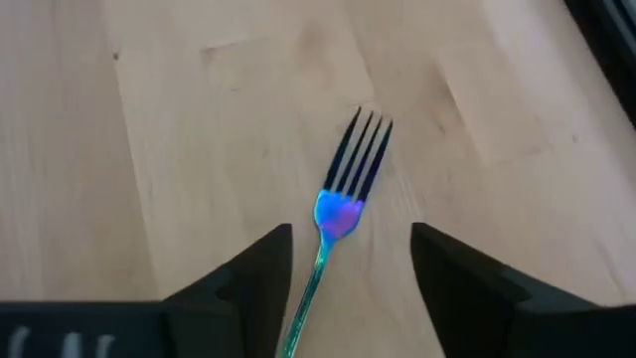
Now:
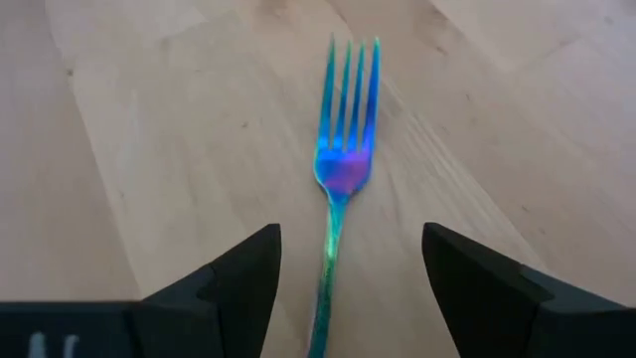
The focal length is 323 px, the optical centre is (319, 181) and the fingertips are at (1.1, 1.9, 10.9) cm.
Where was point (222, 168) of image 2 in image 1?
[238, 189]
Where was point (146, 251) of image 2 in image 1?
[168, 248]
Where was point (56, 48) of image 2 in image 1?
[104, 27]
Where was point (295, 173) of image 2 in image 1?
[299, 208]
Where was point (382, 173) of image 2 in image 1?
[366, 224]
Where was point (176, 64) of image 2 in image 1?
[214, 76]
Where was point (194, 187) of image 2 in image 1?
[213, 200]
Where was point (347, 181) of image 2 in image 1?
[338, 226]
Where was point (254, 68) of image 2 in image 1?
[284, 102]
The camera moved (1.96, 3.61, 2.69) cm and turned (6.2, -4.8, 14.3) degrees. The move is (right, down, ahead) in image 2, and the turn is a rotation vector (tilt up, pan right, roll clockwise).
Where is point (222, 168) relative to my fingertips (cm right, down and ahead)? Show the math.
Match in image 1: (238, 189)
Lens distortion: small
Without the rotation = (238, 189) rotated by (-6.2, 4.8, -14.3) degrees = (274, 240)
Parallax in y = 240 - 168 = 72 px
Pixels from centre = 240 - 181 = 59 px
Depth = (focal length · move down - pixels from centre · move ahead) / parallax = (323 · 3.61 - 59 · 2.69) / 72 = (1166.03 - 158.71) / 72 = 1007.32 / 72 = 14.0 cm
Right of the camera = (x - centre x) · depth / focal length = (222 - 319) · 14.0 / 323 = -4.2 cm
Down from the camera = (y - centre y) · depth / focal length = (168 - 181) · 14.0 / 323 = -0.6 cm
Offset = (right, down, depth) - fingertips = (-4.2, -0.6, 14.0) - (1.1, 1.9, 10.9) = (-5.3, -2.5, 3.1) cm
Between the fingers? no
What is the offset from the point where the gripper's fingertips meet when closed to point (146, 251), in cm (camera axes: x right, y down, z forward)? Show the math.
Match in image 1: (168, 248)
Lens distortion: small
Without the rotation = (168, 248) rotated by (-6.2, 4.8, -14.3) degrees = (220, 315)
Parallax in x = 220 - 146 = 74 px
Pixels from centre = 220 - 319 = -99 px
Depth = (focal length · move right - pixels from centre · move ahead) / parallax = (323 · 1.96 - (-99) · 2.69) / 74 = (633.08 - (-266.31)) / 74 = 899.39 / 74 = 12.2 cm
Right of the camera = (x - centre x) · depth / focal length = (146 - 319) · 12.2 / 323 = -6.5 cm
Down from the camera = (y - centre y) · depth / focal length = (251 - 181) · 12.2 / 323 = 2.6 cm
Offset = (right, down, depth) - fingertips = (-6.5, 2.6, 12.2) - (1.1, 1.9, 10.9) = (-7.6, 0.7, 1.3) cm
Between the fingers? no
